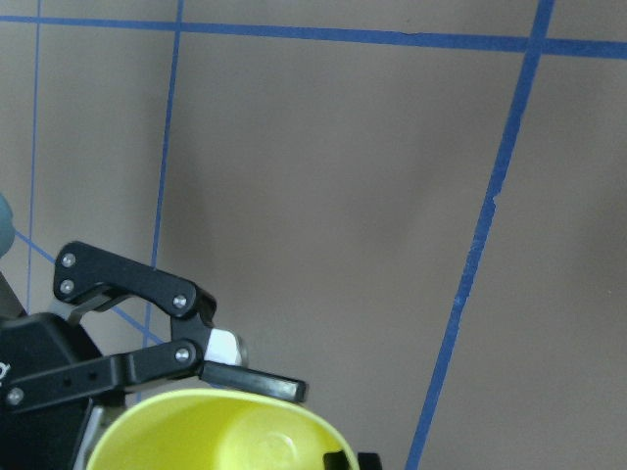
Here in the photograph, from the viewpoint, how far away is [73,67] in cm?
70.2

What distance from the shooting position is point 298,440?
206 mm

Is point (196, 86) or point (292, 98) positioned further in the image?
point (196, 86)

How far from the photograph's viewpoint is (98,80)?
0.659m

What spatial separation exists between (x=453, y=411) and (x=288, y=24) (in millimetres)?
374

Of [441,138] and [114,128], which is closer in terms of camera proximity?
[441,138]

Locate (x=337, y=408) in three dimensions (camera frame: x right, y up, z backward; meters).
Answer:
(0.023, -0.168, -0.433)

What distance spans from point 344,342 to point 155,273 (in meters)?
0.272

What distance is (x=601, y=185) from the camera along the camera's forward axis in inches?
11.21

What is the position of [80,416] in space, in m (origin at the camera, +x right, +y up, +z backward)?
(-0.088, -0.069, -0.170)

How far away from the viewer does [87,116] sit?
687 millimetres

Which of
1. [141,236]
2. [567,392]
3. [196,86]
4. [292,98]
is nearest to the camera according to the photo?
[567,392]

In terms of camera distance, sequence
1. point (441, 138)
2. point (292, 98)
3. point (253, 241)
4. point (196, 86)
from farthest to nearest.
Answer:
point (196, 86), point (253, 241), point (292, 98), point (441, 138)

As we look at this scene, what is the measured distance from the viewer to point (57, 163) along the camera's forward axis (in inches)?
30.19

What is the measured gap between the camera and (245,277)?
499mm

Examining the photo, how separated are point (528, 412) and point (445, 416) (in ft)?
0.215

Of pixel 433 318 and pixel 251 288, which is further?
pixel 251 288

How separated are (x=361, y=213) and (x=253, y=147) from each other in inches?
5.90

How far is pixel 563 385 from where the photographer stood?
307 mm

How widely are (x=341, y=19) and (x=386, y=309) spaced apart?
25.6cm

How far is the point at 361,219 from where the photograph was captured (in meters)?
0.398

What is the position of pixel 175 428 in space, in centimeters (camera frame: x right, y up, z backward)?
(-5.5, -7.8, -17.9)

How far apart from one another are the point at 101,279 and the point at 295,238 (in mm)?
274
